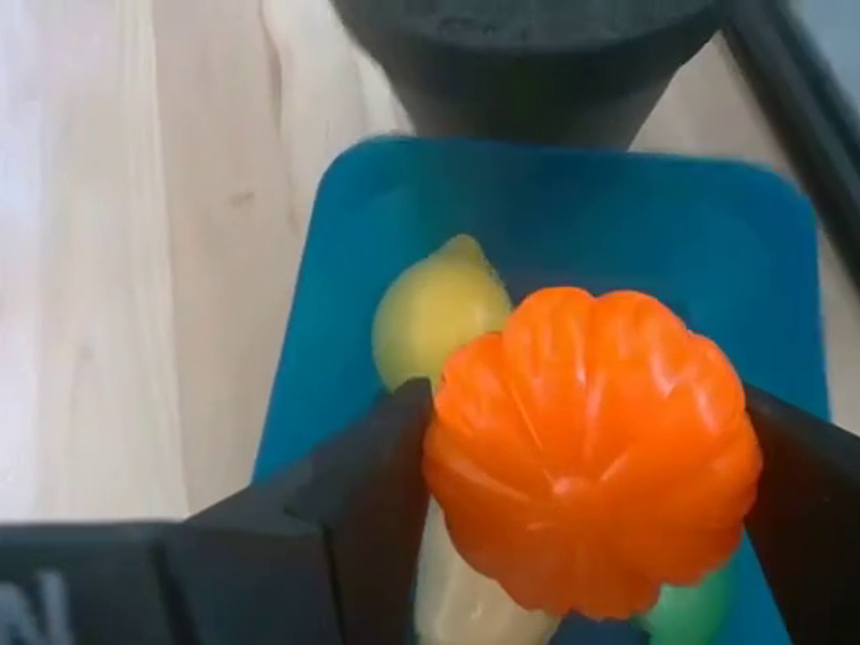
Do you know how wide the ribbed orange plastic pumpkin at (592, 459) is in millimetres? Reply in plain English. That'd be about 47 mm.
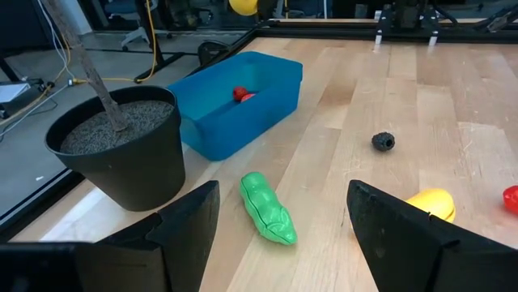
Do you know how wide the lumpy green pea pod at (269, 214) is in millimetres? Reply in plain English. That'd be about 28 mm.
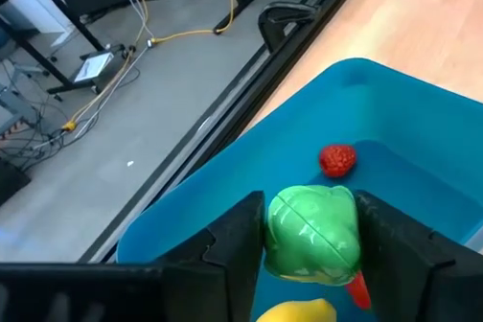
Do you know how wide the small red ball at (337, 155) is in millimetres? Reply in plain English. That'd be about 24 mm.
